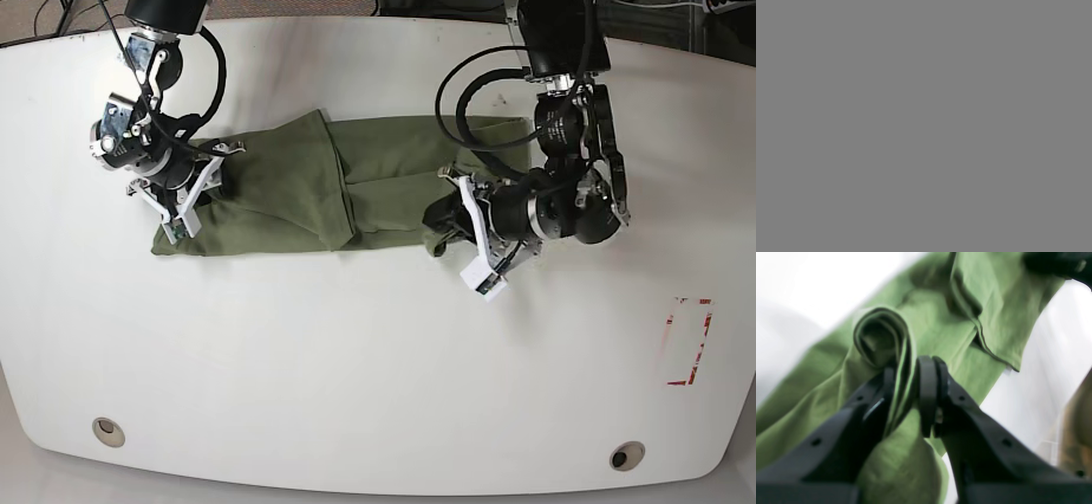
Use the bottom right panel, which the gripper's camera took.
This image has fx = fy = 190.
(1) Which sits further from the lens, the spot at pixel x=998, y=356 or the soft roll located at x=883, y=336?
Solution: The spot at pixel x=998, y=356
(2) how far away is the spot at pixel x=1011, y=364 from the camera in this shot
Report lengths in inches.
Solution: Around 9.4 inches
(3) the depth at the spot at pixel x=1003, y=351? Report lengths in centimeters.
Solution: Around 23.4 centimeters
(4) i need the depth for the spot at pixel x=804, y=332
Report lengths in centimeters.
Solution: Around 14.6 centimeters
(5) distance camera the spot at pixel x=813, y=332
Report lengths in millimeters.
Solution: Around 148 millimeters
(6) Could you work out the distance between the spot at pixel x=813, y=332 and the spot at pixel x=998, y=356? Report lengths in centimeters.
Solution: Around 19.1 centimeters
